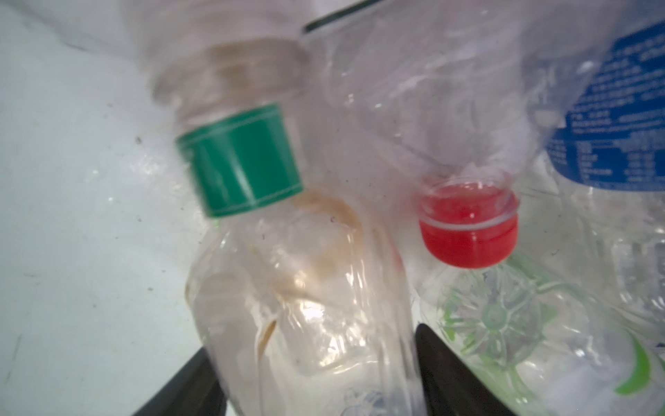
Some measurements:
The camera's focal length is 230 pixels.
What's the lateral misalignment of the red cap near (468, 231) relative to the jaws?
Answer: Right by 4.7 cm.
